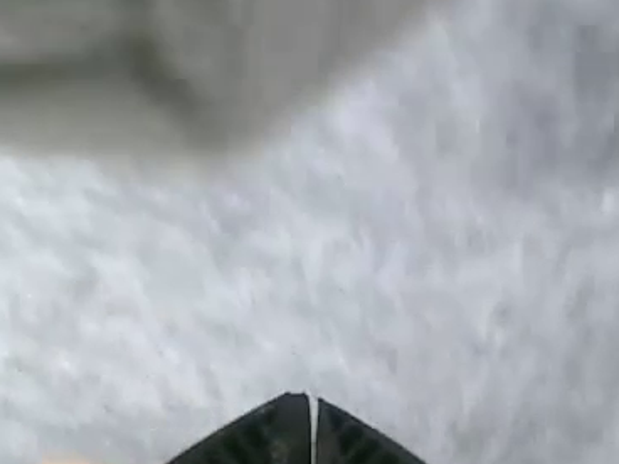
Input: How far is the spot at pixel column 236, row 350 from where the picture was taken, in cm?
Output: Approximately 19.5 cm
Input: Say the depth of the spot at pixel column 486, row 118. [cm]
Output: Approximately 14.8 cm
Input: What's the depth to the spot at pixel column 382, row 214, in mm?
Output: Approximately 165 mm
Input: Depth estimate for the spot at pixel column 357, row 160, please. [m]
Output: Approximately 0.159 m
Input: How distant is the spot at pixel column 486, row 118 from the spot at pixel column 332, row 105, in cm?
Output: Approximately 3.1 cm
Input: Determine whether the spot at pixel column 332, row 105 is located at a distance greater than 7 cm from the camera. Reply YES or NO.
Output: YES
